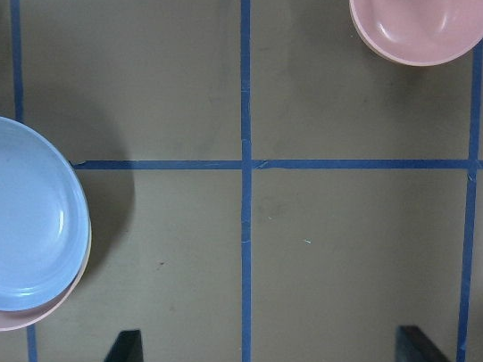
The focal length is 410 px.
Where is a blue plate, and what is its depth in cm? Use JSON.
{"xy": [18, 214], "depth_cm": 44.2}
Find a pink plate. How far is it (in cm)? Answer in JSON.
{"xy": [415, 19], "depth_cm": 41.8}
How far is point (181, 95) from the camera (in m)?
0.442
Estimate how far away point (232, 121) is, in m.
0.442
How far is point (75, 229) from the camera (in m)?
0.437
